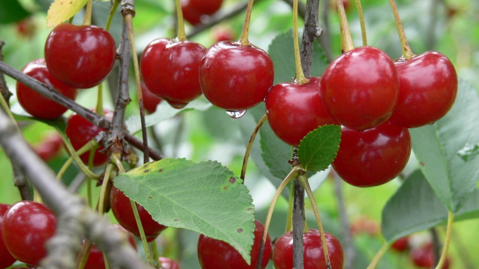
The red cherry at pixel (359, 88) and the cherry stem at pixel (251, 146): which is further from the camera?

cherry stem

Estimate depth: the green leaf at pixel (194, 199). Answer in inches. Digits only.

8

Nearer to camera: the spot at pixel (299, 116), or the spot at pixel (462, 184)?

spot at pixel (299, 116)

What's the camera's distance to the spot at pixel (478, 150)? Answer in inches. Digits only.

10

